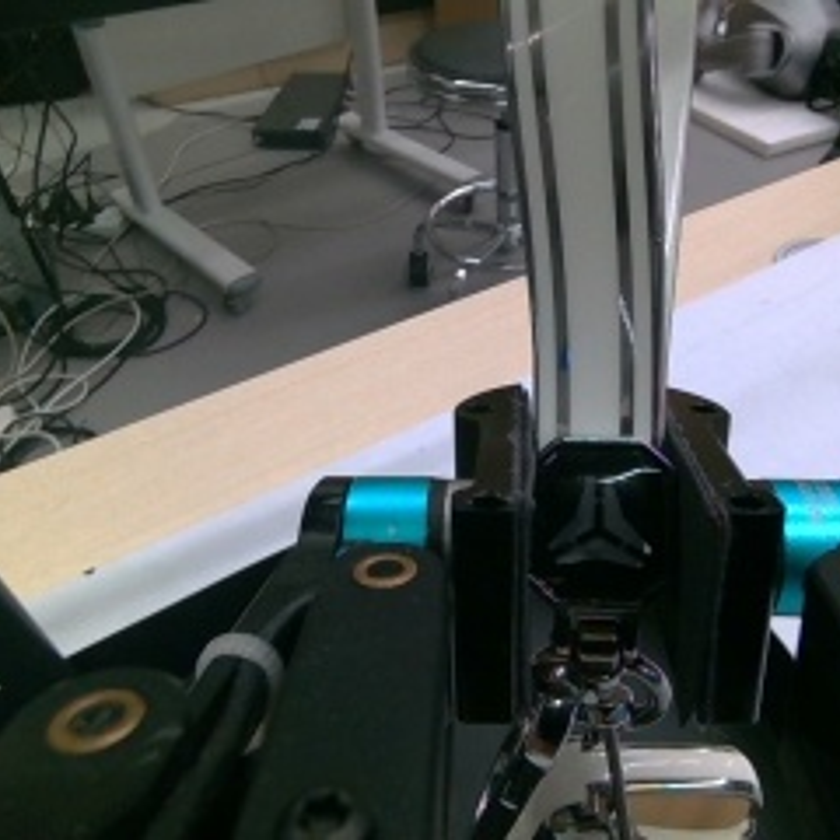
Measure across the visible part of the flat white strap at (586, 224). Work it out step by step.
Actual span ≈ 2.0 cm
Opposite edges: (526, 224), (680, 224)
Apparent span = 680 - 526 = 154 px
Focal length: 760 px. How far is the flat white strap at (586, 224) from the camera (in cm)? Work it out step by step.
Depth = focal length × actual span / apparent span = 760 × 2.0 / 154 = 9.9 cm
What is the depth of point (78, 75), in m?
2.097
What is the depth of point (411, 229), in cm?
171.6
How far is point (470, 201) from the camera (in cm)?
168.3
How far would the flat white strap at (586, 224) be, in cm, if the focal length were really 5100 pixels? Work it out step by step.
Depth = focal length × actual span / apparent span = 5100 × 2.0 / 154 = 66.2 cm
